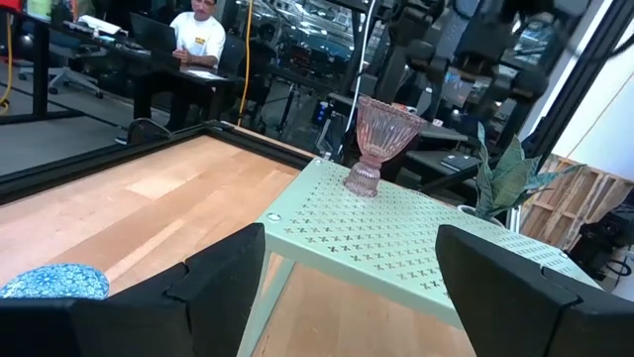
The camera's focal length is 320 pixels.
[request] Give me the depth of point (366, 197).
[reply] Approximately 33 cm.
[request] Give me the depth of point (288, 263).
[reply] Approximately 41 cm.
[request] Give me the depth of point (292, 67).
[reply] Approximately 295 cm.
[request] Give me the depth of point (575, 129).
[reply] Approximately 243 cm.
